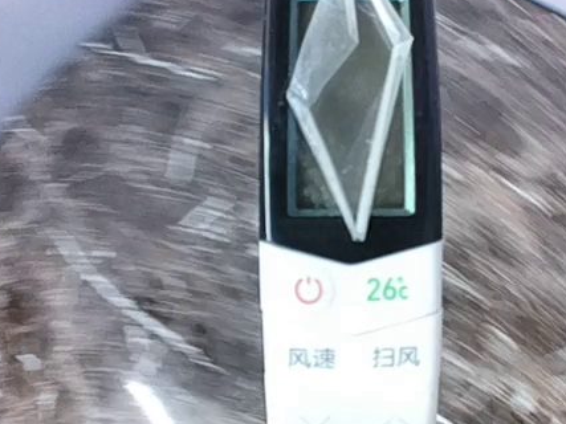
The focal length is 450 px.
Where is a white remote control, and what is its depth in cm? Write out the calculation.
Position in the image: (351, 118)
Edge pixels: (260, 248), (440, 248)
Span in pixels = 440 - 260 = 180 px
Real span ≈ 2.4 cm
Distance = focal length × real span / span in pixels = 450 × 2.4 / 180 = 6.0 cm
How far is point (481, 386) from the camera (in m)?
0.277
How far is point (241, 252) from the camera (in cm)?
35.1
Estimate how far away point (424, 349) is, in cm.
6.0
